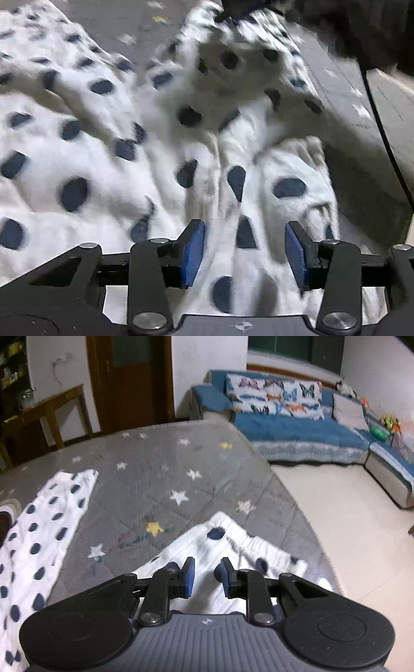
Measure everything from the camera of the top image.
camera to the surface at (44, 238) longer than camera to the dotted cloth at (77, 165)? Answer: No
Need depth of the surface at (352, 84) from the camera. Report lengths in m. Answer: 0.362 metres.
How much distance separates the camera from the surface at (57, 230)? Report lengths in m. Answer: That's 0.171 metres.
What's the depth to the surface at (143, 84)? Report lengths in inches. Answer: It's about 11.2 inches away.
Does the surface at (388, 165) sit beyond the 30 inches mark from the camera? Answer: No
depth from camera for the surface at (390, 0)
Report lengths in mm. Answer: That's 212 millimetres.
